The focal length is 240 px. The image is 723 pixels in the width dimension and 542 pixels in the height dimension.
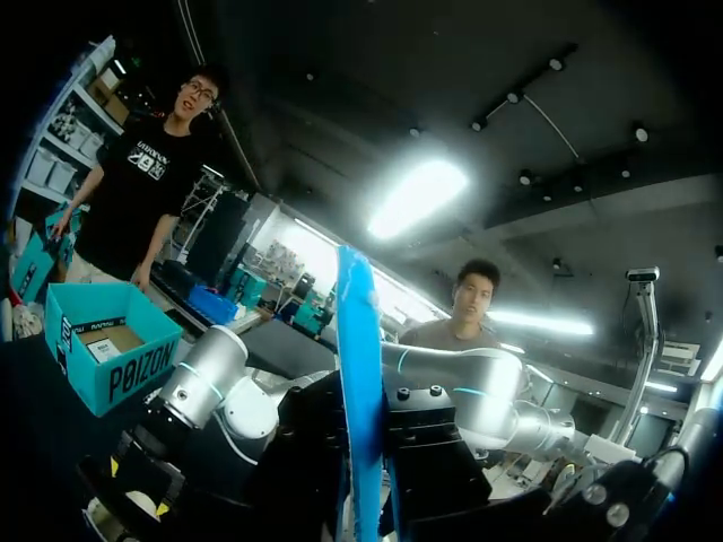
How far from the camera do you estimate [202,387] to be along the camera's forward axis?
29.5 cm

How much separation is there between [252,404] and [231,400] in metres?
0.04

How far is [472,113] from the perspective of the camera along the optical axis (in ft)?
4.89

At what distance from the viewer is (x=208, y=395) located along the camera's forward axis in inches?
11.62

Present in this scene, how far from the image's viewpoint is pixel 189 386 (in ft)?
0.93

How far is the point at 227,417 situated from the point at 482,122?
2272 millimetres

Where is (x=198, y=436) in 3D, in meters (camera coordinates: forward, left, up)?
(0.471, 0.494, -0.500)

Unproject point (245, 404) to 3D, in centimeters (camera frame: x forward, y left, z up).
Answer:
(34.0, 20.2, -23.3)

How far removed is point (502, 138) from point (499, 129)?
9.0 centimetres

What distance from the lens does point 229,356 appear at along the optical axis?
359 mm

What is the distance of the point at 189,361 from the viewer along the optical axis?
30.9 centimetres

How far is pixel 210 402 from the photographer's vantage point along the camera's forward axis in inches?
11.59

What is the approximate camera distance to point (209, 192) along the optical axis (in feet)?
15.47

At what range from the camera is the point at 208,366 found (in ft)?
1.06

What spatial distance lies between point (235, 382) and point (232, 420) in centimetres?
7.3

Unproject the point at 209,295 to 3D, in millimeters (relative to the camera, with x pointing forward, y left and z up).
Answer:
(1584, 1166, -176)
